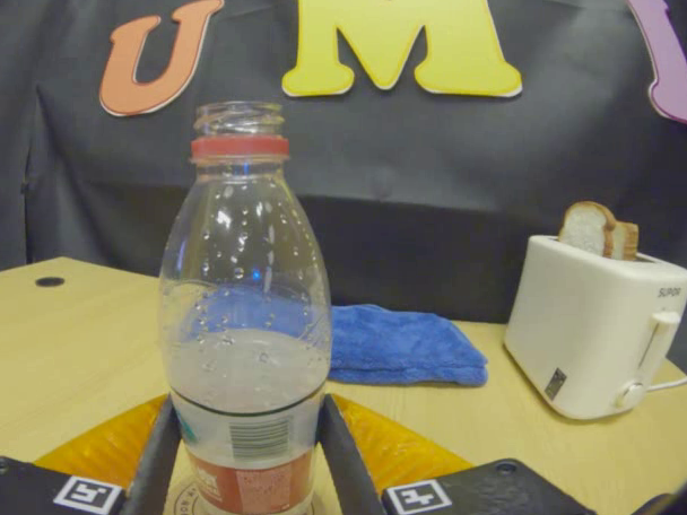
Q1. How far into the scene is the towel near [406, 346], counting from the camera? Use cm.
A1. 41.2

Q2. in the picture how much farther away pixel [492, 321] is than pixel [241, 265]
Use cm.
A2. 43.5

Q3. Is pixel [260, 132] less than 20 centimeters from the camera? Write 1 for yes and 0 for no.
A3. 1

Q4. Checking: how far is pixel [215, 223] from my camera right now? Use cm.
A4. 9.8

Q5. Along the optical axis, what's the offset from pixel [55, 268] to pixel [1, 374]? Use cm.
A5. -37.6

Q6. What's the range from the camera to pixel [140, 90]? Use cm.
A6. 58.6

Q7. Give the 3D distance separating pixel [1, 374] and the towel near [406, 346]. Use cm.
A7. 45.6

